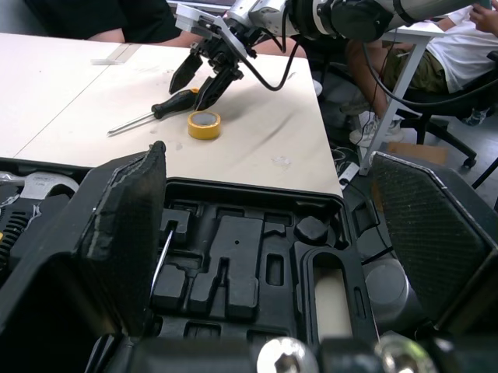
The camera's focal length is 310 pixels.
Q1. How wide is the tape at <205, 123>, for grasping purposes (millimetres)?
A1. I'd estimate 42 mm.

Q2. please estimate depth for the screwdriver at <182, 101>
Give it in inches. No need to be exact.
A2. It's 18 in away.

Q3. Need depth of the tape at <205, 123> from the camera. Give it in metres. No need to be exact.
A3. I'd estimate 0.41 m.

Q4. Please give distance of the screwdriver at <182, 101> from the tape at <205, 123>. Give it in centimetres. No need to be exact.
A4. Straight line: 7 cm.

